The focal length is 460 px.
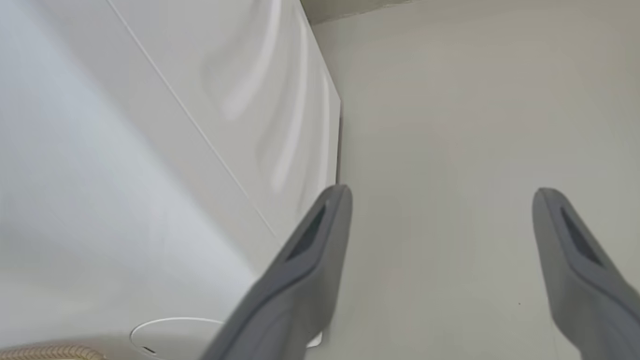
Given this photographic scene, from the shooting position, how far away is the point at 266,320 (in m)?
0.076

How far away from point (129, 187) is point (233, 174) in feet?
0.266

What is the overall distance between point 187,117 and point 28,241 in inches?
5.62

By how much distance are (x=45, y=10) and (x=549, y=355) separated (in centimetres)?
45.2

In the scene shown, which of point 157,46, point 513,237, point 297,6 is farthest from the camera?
point 297,6

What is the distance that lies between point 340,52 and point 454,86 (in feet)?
0.943

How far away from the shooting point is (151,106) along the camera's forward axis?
307mm

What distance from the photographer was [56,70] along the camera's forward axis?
10.25 inches

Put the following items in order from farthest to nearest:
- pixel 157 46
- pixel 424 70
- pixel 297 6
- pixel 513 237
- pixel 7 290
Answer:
pixel 424 70 > pixel 297 6 > pixel 513 237 > pixel 7 290 > pixel 157 46

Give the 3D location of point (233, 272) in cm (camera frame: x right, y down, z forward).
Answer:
(-6.5, 7.2, 39.7)

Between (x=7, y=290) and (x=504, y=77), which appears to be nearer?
(x=7, y=290)

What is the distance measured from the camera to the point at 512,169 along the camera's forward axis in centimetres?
56.4

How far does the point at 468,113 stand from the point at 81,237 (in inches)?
20.03

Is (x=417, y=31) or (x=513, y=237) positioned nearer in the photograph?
(x=513, y=237)

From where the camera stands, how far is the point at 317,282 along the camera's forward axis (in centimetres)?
8.5

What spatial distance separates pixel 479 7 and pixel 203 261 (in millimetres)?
753

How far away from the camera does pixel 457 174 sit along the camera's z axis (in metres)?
0.595

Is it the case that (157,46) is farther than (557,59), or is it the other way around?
(557,59)

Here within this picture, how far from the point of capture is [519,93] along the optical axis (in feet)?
2.145

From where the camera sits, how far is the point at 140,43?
0.995 feet

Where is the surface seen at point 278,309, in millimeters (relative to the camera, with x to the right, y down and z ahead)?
(-6, 20, 77)

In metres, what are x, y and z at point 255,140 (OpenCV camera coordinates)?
(-0.056, -0.037, 0.435)

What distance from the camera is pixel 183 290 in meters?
0.416
